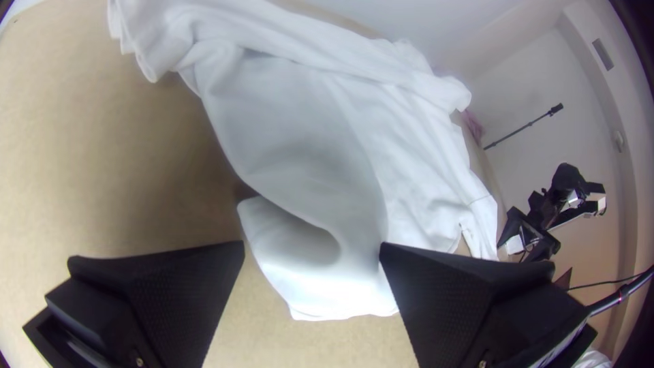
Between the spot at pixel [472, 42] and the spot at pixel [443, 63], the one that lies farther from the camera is the spot at pixel [443, 63].
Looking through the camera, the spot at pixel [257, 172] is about 11.4 cm away.
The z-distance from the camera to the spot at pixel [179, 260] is 5.8 cm.
